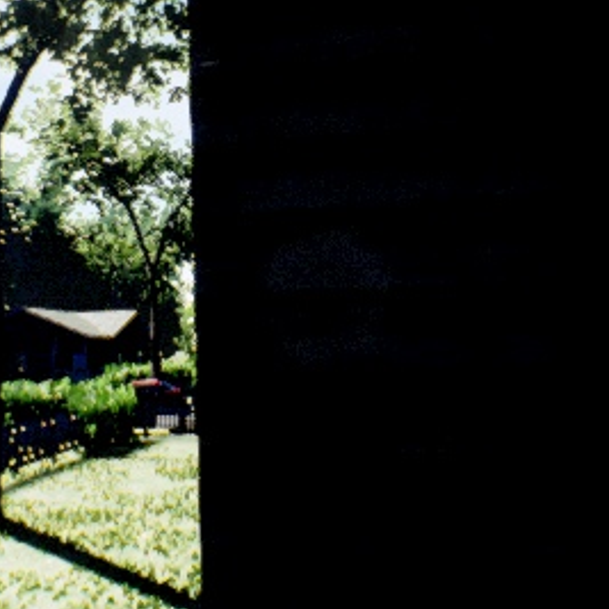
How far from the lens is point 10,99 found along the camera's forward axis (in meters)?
16.2

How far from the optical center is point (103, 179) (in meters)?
45.7

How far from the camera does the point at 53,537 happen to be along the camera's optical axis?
13594 mm

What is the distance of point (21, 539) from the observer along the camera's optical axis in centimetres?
1355

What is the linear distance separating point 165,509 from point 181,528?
1.69 m

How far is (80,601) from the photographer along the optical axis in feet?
34.1

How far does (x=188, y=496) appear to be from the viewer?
17311 mm

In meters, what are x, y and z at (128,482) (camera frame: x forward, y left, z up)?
(19.36, 4.63, -4.37)

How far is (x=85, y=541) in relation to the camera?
530 inches

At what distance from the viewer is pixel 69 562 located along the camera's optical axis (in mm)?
12192

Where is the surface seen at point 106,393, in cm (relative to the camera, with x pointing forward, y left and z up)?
(2567, 705, -296)

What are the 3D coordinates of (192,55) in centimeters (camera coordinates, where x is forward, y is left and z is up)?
(232, 38, 83)

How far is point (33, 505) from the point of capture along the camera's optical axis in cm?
1652
